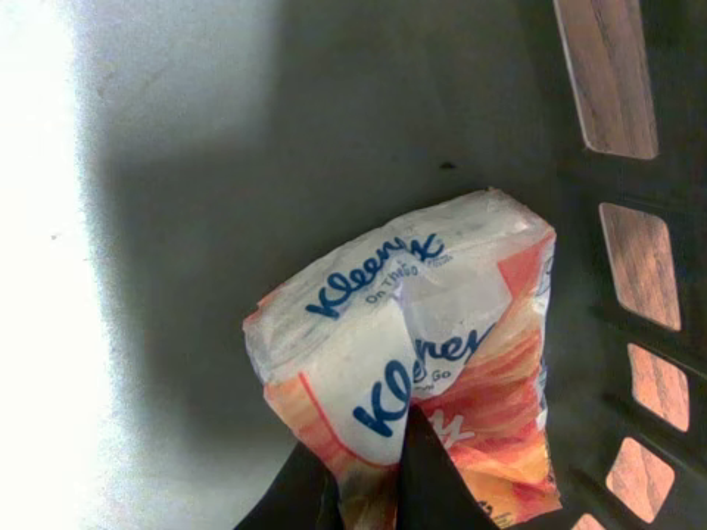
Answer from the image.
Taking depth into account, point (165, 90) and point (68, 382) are 0.055 metres apart.
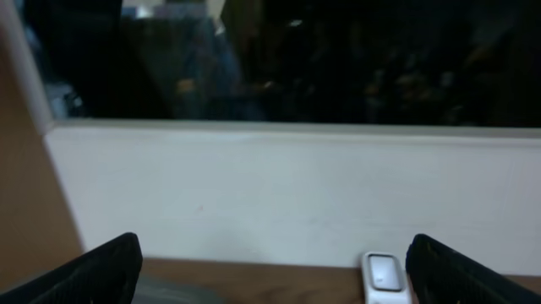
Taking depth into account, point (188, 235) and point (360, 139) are 0.491 metres apart.
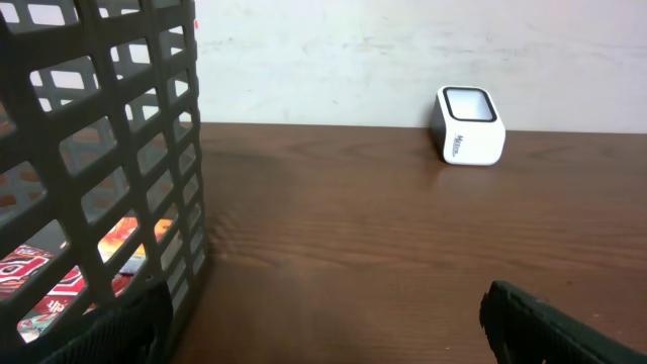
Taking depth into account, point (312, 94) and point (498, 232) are 0.373 metres apart.
